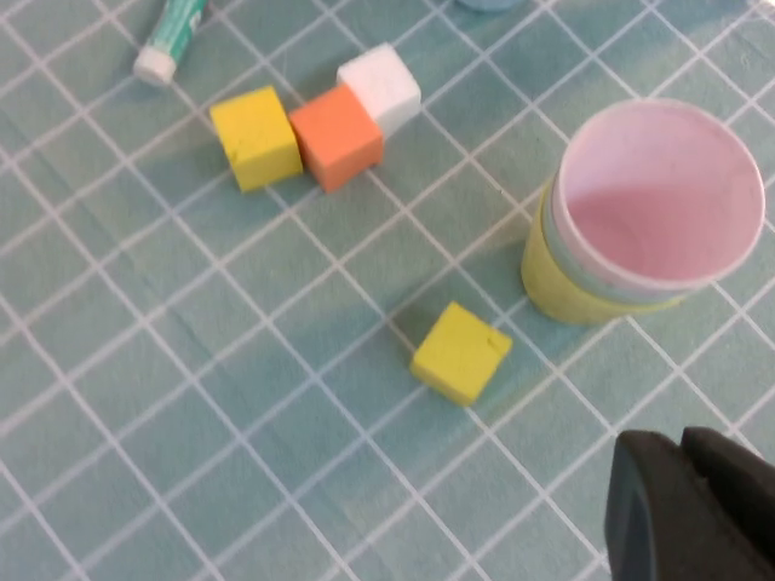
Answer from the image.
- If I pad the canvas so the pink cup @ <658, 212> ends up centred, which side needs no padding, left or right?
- left
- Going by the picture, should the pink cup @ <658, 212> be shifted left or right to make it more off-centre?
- right
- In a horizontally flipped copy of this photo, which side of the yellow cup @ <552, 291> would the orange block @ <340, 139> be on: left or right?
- right
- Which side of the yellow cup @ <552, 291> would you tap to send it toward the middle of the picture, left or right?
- right
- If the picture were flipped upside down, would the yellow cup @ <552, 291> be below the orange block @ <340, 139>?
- no
